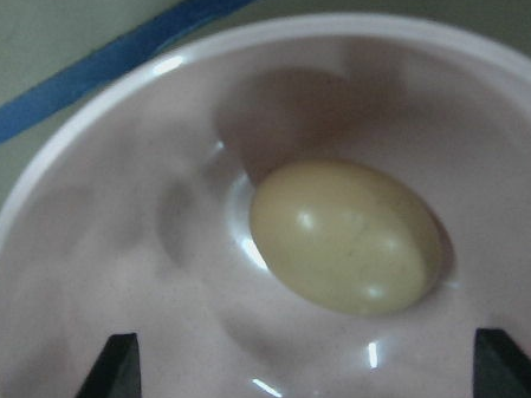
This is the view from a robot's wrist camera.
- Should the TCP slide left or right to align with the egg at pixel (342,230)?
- right
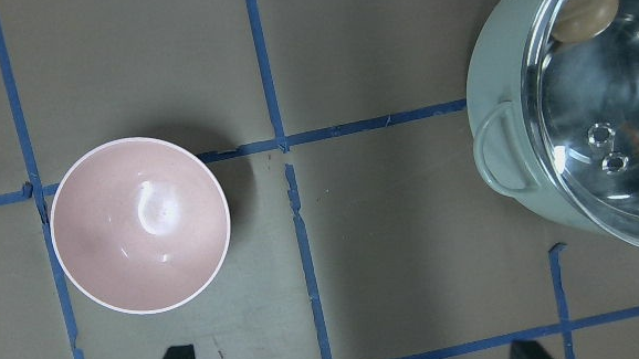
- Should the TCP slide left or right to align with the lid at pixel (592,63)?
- right
